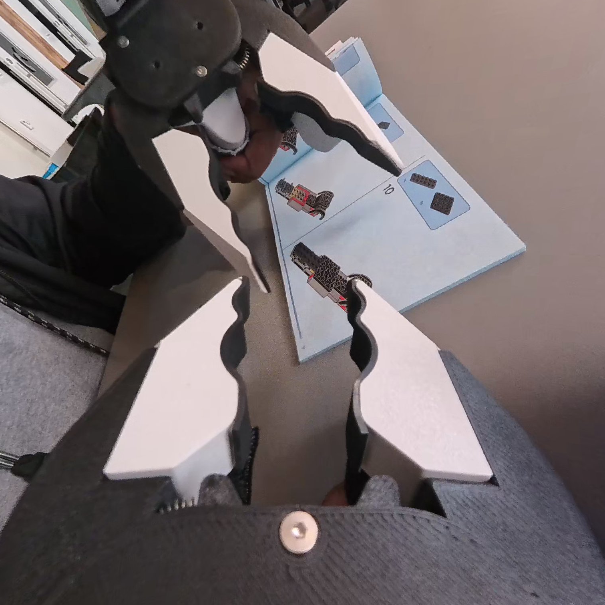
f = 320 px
From the lens, pixel <557, 288> is about 13.3 cm away.
From the lens, pixel <304, 123> is about 21.1 cm away.
From the lens, pixel <65, 60> is about 460.4 cm away.
From the lens, pixel <401, 153> is about 22.6 cm away.
